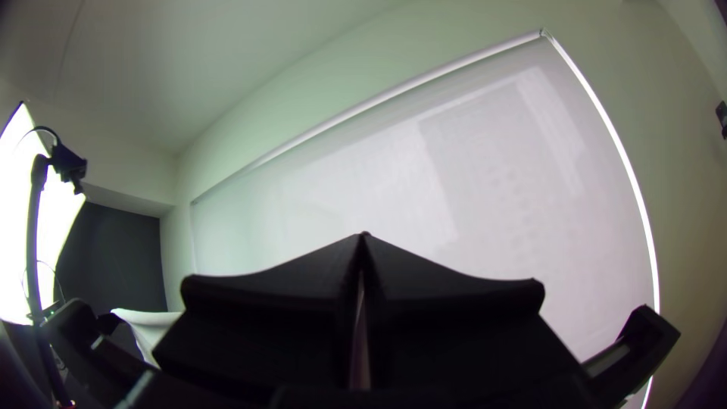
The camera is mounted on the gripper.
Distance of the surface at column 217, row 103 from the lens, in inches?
Looking through the camera, the surface at column 217, row 103 is about 40.0 inches away.

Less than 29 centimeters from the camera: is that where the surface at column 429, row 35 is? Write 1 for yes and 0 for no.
0

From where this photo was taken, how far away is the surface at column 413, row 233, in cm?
The distance between the lens and the surface at column 413, row 233 is 68.0 centimeters.

